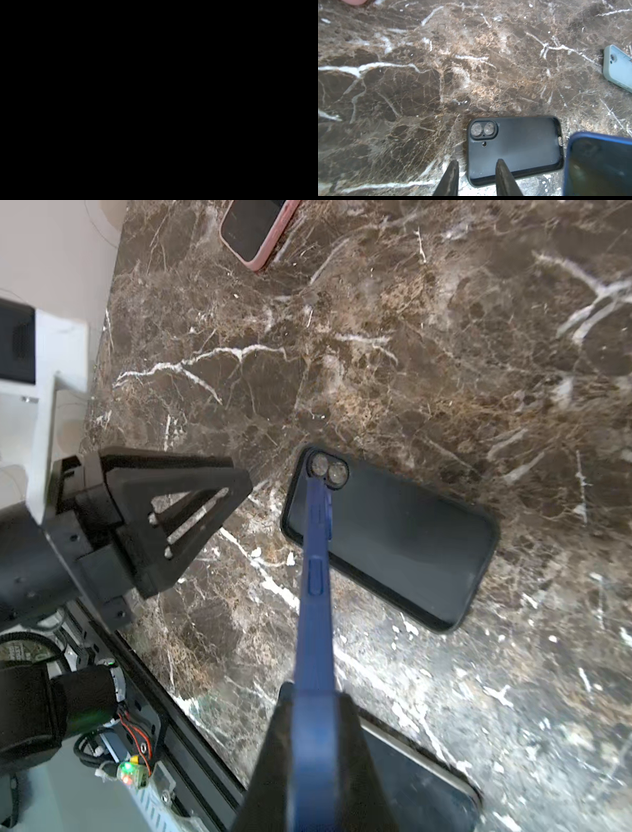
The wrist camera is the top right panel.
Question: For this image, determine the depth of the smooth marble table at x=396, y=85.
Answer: About 14.2cm

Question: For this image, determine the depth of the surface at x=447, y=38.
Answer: About 16.8cm

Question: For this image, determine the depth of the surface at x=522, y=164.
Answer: About 17.3cm

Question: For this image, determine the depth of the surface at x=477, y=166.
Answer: About 15.5cm

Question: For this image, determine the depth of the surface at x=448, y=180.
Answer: About 7.4cm

